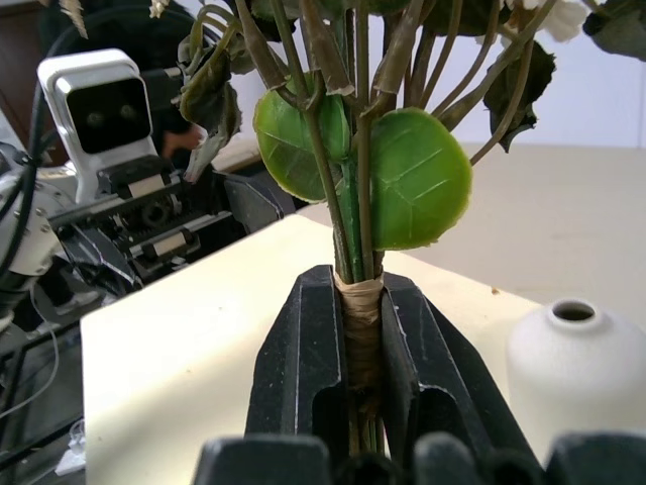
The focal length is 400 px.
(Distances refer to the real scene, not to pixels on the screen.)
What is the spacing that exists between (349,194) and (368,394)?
0.040 metres

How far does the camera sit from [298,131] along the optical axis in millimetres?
81

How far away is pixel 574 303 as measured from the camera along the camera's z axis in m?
0.214

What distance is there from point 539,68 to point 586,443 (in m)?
0.088

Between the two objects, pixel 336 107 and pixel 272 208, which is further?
pixel 272 208

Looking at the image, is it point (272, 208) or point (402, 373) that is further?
point (272, 208)

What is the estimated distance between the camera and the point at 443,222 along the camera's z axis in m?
0.075

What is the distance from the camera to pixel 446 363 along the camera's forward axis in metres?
0.064

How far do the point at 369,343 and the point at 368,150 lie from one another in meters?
0.038

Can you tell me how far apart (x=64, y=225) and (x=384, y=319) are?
17.4 cm

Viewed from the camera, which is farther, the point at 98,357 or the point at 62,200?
the point at 98,357

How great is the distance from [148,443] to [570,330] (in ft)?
1.097

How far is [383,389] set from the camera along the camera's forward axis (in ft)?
0.255

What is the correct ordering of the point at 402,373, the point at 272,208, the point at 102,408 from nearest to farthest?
the point at 402,373 → the point at 272,208 → the point at 102,408

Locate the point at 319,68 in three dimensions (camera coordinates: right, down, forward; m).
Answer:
(0.000, -0.032, 0.073)

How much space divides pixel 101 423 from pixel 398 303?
1.346ft

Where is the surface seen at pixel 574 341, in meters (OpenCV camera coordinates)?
(0.131, 0.050, 0.200)

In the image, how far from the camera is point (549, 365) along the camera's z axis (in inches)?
8.07

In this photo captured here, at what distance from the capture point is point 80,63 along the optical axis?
7.63 inches

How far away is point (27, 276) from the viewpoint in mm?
291

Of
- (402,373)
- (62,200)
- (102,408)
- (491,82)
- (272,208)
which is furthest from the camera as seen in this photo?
(102,408)

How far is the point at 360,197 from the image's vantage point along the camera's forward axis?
7.6 centimetres

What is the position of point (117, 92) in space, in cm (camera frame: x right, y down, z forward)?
(-10.3, -7.7, 20.3)
